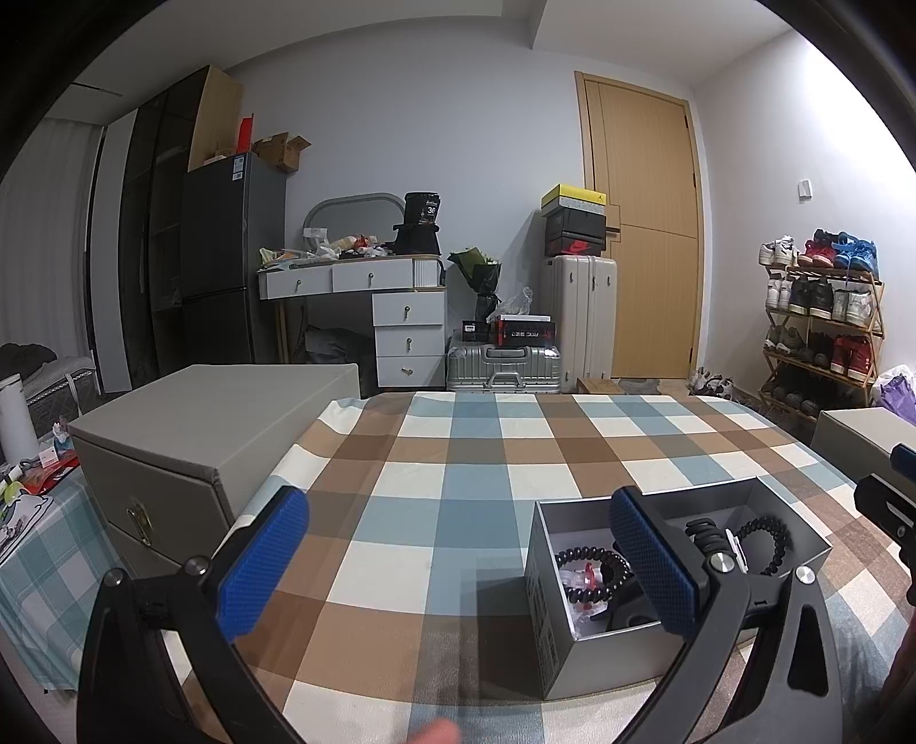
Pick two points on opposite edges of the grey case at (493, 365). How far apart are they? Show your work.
Physical size ≈ 46.6 cm
Opposite edges: (447, 364), (559, 368)
Apparent size = √((559 - 447)² + (368 - 364)²) = 112 px
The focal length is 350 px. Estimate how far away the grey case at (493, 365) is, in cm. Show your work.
Distance = focal length × physical size / apparent size = 350 × 46.6 / 112 = 145.6 cm
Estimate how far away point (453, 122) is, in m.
1.68
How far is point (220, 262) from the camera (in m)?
1.47
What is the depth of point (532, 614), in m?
0.17
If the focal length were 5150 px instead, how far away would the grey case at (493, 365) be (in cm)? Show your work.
Distance = focal length × physical size / apparent size = 5150 × 46.6 / 112 = 2142.8 cm
